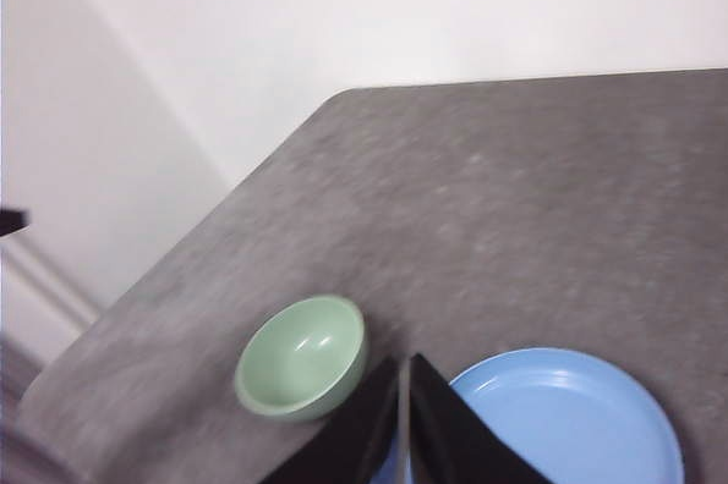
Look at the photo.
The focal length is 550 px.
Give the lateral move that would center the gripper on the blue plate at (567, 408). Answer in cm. Right: 13.5 cm.
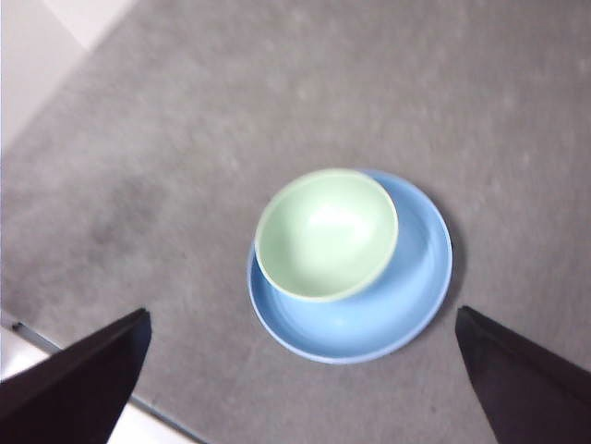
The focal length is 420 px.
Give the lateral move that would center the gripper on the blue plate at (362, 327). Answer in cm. Right: 5.5 cm.
